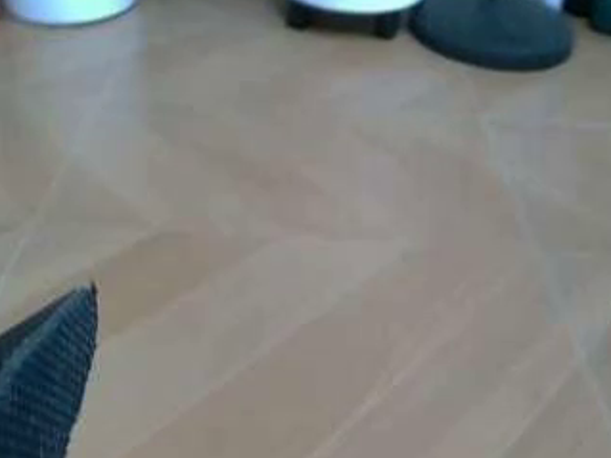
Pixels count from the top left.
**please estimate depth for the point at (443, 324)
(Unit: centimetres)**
Looks like 86.7 centimetres.

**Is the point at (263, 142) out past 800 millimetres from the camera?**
yes

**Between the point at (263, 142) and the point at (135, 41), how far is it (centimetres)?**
That's roughly 54.2 centimetres.

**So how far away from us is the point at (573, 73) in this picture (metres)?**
I'd say 1.527 metres.

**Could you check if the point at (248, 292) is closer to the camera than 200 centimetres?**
yes

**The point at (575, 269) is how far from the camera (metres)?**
Close to 0.973 metres.

